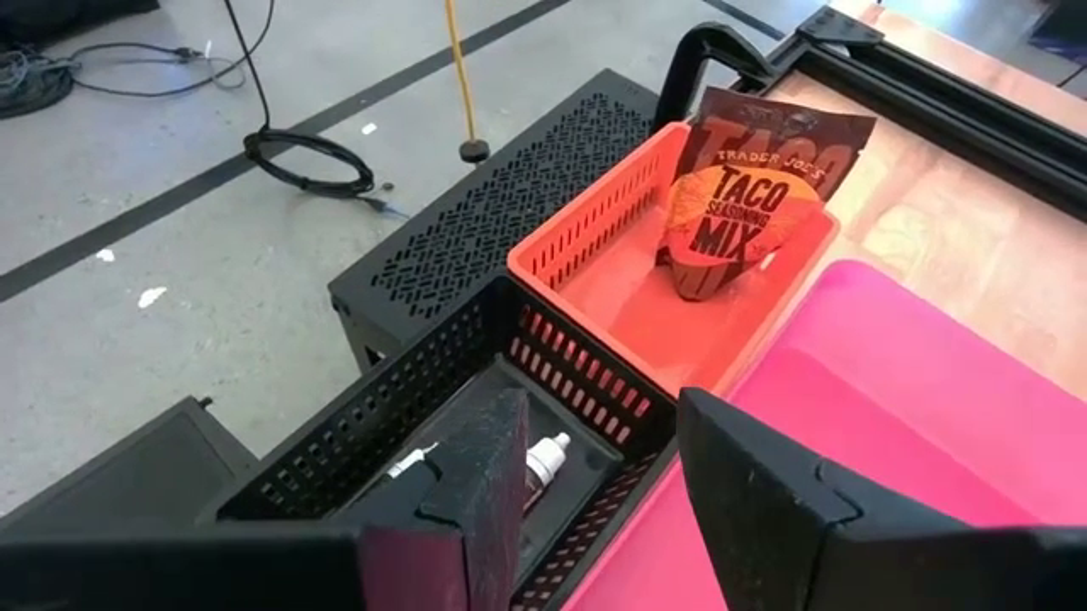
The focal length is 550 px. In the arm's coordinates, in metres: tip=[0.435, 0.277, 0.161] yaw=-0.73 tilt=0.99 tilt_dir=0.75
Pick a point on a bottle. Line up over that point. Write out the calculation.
Bottle: pixel (546, 460)
Going straight down, the gripper lands at: (529, 566)
Gap right in the image ~ 0.007 m
Gap up in the image ~ 0.042 m
Image right, in the arm's axes = (cos(yaw), sin(yaw)) = (cos(-0.73), sin(-0.73)) = (0.745, -0.667)
Image up, in the arm's axes = (-sin(yaw), cos(yaw)) = (0.667, 0.745)
Move = gap right * image right + gap up * image up = 0.007 * (0.745, -0.667) + 0.042 * (0.667, 0.745) = (0.033, 0.027) m
New position = tip + move = (0.435, 0.277) + (0.033, 0.027) = (0.468, 0.304) m
Length of the move = sqrt(0.033**2 + 0.027**2) = 0.043 m
Lined up already (within 0.02 m)? 0.043 >= 0.02, so no
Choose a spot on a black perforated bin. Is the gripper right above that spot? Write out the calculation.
Black perforated bin: pixel (503, 341)
Going straight down, the gripper lands at: (529, 566)
Gap right in the image ~ -0.016 m
Gap up in the image ~ 0.103 m
Image right, in the arm's axes = (cos(yaw), sin(yaw)) = (cos(-0.73), sin(-0.73)) = (0.745, -0.667)
Image up, in the arm's axes = (-sin(yaw), cos(yaw)) = (0.667, 0.745)
Move = gap right * image right + gap up * image up = -0.016 * (0.745, -0.667) + 0.103 * (0.667, 0.745) = (0.057, 0.087) m
New position = tip + move = (0.435, 0.277) + (0.057, 0.087) = (0.492, 0.364) m
Length of the move = sqrt(0.057**2 + 0.087**2) = 0.104 m
Lined up (within 0.02 m)? 0.104 >= 0.02, so no
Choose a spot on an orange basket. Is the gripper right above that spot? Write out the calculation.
Orange basket: pixel (583, 260)
Going straight down, the gripper lands at: (529, 566)
Gap right in the image ~ 0.027 m
Gap up in the image ~ 0.161 m
Image right, in the arm's axes = (cos(yaw), sin(yaw)) = (cos(-0.73), sin(-0.73)) = (0.745, -0.667)
Image up, in the arm's axes = (-sin(yaw), cos(yaw)) = (0.667, 0.745)
Move = gap right * image right + gap up * image up = 0.027 * (0.745, -0.667) + 0.161 * (0.667, 0.745) = (0.128, 0.102) m
New position = tip + move = (0.435, 0.277) + (0.128, 0.102) = (0.563, 0.379) m
Length of the move = sqrt(0.128**2 + 0.102**2) = 0.164 m
Lined up (within 0.02 m)? 0.164 >= 0.02, so no
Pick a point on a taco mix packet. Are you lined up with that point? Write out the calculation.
Taco mix packet: pixel (771, 151)
Going straight down, the gripper lands at: (529, 566)
Gap right in the image ~ 0.098 m
Gap up in the image ~ 0.153 m
Image right, in the arm's axes = (cos(yaw), sin(yaw)) = (cos(-0.73), sin(-0.73)) = (0.745, -0.667)
Image up, in the arm's axes = (-sin(yaw), cos(yaw)) = (0.667, 0.745)
Move = gap right * image right + gap up * image up = 0.098 * (0.745, -0.667) + 0.153 * (0.667, 0.745) = (0.175, 0.049) m
New position = tip + move = (0.435, 0.277) + (0.175, 0.049) = (0.610, 0.326) m
Length of the move = sqrt(0.175**2 + 0.049**2) = 0.182 m
Lined up (within 0.02 m)? 0.182 >= 0.02, so no
